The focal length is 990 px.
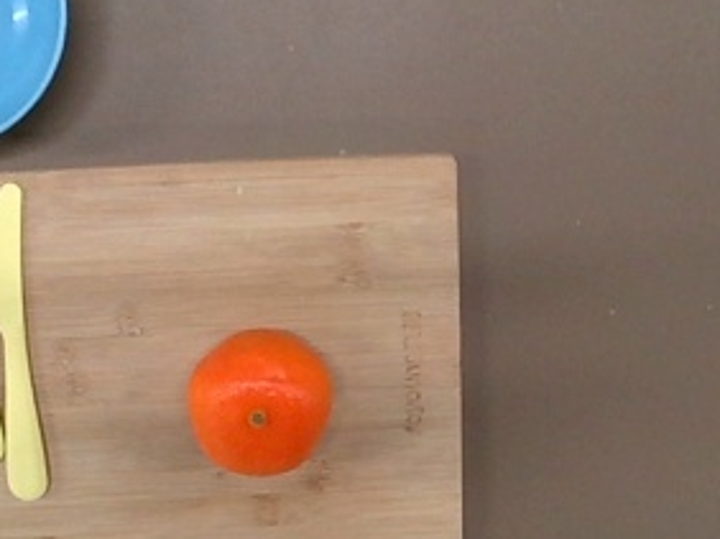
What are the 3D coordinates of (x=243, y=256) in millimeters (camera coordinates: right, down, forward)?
(-63, -7, 530)

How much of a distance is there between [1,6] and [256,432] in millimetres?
253

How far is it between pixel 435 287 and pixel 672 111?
162 mm

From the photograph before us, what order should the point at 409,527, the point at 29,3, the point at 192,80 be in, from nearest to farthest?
1. the point at 29,3
2. the point at 192,80
3. the point at 409,527

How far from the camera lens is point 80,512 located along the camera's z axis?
549 mm

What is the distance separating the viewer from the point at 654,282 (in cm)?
56.3

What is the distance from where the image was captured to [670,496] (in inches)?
23.07

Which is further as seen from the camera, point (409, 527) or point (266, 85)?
point (409, 527)

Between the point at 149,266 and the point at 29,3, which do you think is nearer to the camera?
the point at 29,3

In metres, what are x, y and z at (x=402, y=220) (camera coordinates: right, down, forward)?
(0.022, -0.026, 0.532)

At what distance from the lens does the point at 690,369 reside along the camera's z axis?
0.574 meters

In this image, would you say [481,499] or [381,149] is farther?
[481,499]

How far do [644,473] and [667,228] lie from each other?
14.3 centimetres

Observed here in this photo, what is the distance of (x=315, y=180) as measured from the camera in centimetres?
52.5

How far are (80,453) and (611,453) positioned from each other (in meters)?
0.301

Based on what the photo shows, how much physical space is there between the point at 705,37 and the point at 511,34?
0.106m

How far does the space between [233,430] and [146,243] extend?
0.113 m

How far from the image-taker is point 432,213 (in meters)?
0.533

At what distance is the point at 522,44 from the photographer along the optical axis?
534 mm

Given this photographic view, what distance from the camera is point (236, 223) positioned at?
0.526 metres

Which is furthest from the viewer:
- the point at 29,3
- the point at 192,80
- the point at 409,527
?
the point at 409,527

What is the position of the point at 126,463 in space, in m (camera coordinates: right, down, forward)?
(-0.130, 0.108, 0.546)

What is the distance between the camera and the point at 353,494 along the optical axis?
1.831 ft
